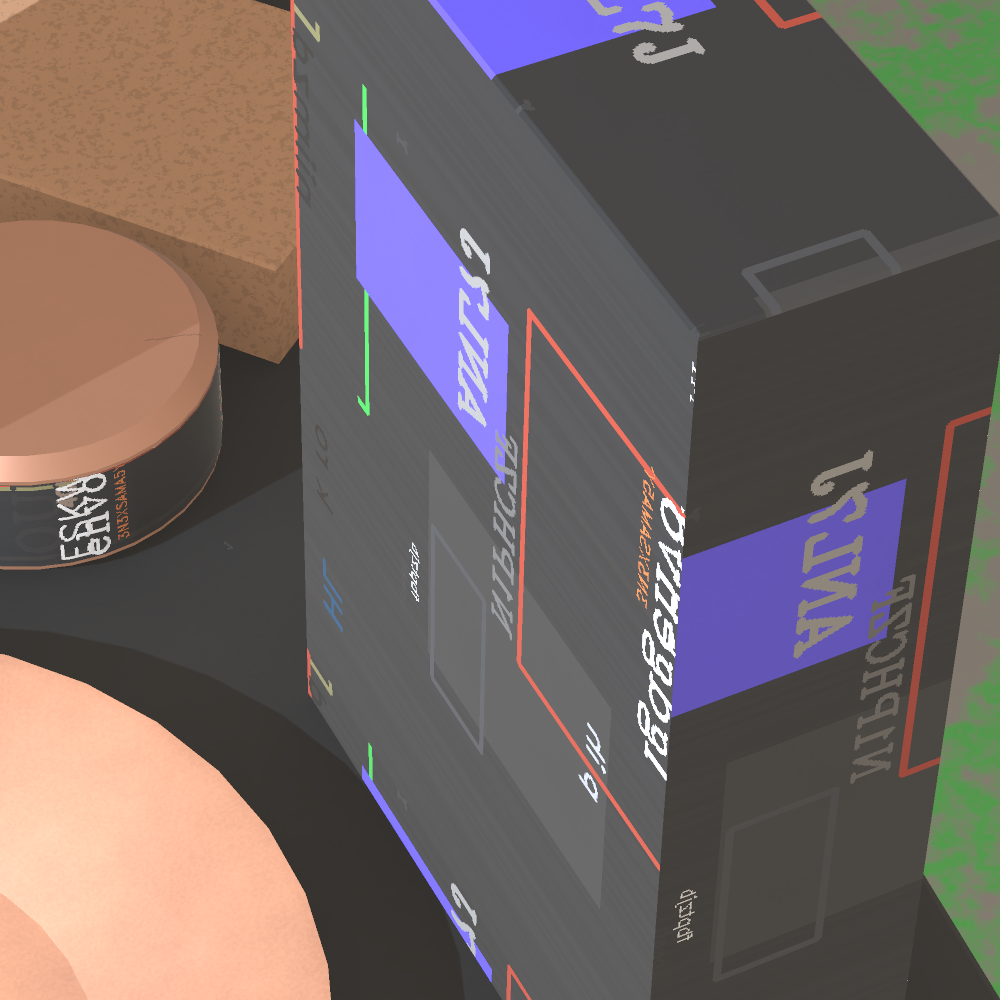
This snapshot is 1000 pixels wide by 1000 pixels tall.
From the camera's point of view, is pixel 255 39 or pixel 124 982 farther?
pixel 255 39

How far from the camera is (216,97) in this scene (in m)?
0.935

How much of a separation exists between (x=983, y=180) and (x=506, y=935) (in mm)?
1383

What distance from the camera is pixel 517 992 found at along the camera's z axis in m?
0.773

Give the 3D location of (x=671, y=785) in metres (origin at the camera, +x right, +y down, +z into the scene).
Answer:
(0.029, 0.048, 0.662)

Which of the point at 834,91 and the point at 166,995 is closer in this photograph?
the point at 834,91

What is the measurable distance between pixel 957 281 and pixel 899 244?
12 millimetres

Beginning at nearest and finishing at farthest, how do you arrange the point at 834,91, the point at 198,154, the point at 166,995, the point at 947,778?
1. the point at 834,91
2. the point at 166,995
3. the point at 198,154
4. the point at 947,778

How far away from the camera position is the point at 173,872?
2.590 feet

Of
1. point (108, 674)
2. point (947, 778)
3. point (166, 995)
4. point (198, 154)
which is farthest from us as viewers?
point (947, 778)

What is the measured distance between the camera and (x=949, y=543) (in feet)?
2.143

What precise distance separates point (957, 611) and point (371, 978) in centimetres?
17.7

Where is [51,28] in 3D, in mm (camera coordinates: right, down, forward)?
(-109, -114, 952)

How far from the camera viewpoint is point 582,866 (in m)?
0.713

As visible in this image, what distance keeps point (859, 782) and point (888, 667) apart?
29 millimetres

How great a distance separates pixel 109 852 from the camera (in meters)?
0.795

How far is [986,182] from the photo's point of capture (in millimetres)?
2101

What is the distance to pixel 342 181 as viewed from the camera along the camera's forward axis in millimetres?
714

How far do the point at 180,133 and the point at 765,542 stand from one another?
33.2 centimetres

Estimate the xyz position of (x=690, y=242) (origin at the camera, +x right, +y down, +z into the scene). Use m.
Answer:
(0.029, -0.040, 0.603)

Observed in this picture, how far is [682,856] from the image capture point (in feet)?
2.221

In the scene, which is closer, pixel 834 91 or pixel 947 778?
pixel 834 91

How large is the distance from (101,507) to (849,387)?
279 mm
